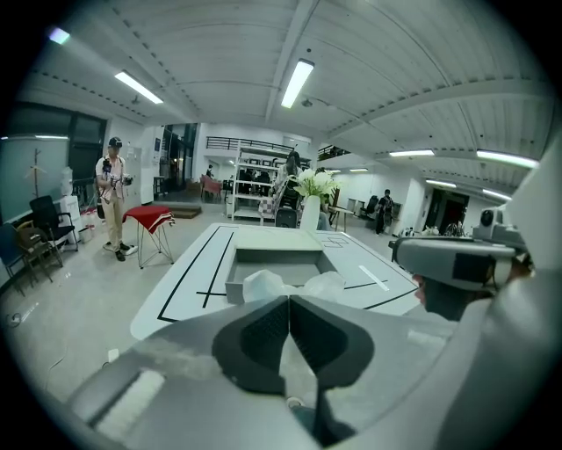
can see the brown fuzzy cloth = N
